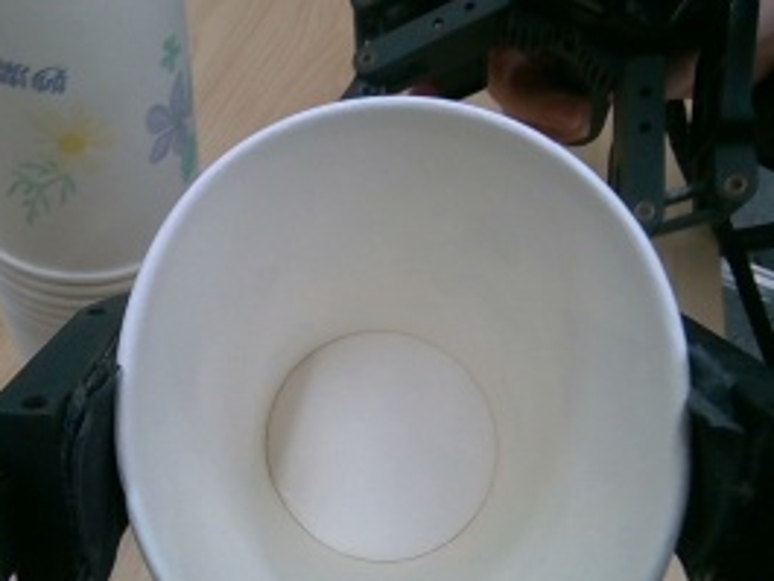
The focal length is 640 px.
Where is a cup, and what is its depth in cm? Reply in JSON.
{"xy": [389, 413], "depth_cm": 12.9}
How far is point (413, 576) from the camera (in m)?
0.105
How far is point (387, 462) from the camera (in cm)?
12.6
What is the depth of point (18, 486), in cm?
7.0
